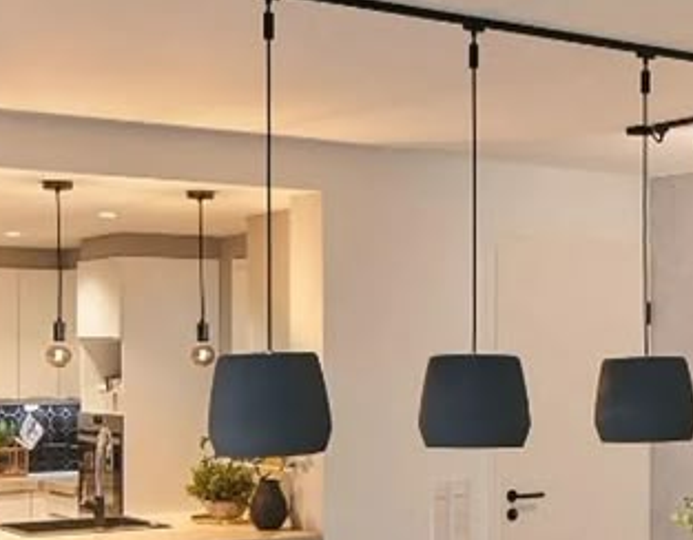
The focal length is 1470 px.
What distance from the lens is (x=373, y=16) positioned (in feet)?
12.3

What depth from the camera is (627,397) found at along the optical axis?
13.1ft

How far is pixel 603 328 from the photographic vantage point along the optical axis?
6735mm

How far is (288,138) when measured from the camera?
5.75 meters

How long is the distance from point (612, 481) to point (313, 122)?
2.41 metres

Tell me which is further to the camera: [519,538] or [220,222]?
[220,222]

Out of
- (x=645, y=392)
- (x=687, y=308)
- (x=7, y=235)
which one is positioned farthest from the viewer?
(x=7, y=235)

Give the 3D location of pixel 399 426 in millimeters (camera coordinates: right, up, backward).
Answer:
(215, -637, -5985)

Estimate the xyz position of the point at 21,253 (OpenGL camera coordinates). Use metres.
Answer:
(-2.00, 0.11, -8.90)

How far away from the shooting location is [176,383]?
321 inches

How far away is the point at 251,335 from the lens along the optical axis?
718 cm

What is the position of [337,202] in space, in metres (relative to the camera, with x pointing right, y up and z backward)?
(-0.04, 0.27, -5.88)

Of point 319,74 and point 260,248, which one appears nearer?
point 319,74

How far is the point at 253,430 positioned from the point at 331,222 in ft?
9.00

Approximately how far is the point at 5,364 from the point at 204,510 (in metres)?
2.96

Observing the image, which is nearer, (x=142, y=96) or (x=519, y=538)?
(x=142, y=96)

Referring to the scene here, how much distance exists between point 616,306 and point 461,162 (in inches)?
42.8

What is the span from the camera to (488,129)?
5543mm

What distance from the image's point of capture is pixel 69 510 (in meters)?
8.24

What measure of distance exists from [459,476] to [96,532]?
1.55 m

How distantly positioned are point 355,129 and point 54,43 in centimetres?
177

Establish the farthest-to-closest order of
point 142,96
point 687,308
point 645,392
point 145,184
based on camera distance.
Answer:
1. point 687,308
2. point 145,184
3. point 142,96
4. point 645,392

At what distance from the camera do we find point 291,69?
4.39 m
